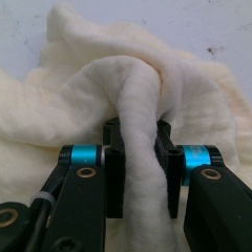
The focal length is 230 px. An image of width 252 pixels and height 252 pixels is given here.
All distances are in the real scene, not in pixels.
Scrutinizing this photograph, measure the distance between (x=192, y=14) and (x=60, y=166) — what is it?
0.577 ft

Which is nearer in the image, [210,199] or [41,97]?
[210,199]

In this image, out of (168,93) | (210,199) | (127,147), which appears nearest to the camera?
(210,199)

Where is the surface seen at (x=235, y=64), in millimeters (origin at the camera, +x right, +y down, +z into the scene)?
(81, -45, 173)

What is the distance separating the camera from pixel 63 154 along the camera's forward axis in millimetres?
82

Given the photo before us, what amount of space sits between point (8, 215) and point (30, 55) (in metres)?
0.139

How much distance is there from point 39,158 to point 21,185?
0.051 ft

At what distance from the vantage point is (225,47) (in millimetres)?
179

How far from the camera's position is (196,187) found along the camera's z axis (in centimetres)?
7.0

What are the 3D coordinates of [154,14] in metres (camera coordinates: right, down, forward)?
(0.024, -0.093, 0.191)

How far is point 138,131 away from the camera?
89mm

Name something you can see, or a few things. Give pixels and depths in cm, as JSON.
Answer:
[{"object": "cloth", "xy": [142, 173], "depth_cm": 8.1}]

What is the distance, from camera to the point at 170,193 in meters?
0.084

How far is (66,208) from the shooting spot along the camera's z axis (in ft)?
0.182

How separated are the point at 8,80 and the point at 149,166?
0.086 metres

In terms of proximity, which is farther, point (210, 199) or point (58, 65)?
point (58, 65)

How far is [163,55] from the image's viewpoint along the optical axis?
0.105 m

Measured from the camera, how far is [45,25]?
0.582ft
